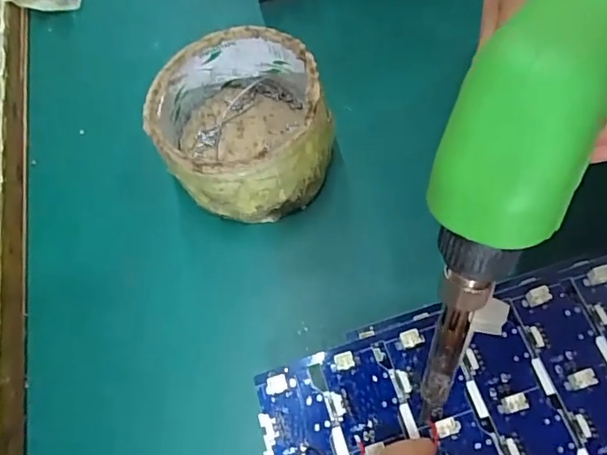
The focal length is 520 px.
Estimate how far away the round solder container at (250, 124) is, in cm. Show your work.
Edge pixels: (240, 26), (241, 222)
Physical span ≈ 9.5 cm
Span in the image = sqrt((241 - 240)^2 + (222 - 26)^2) = 196 px
Depth = focal length * physical span / span in the image = 520 * 9.5 / 196 = 25.2 cm
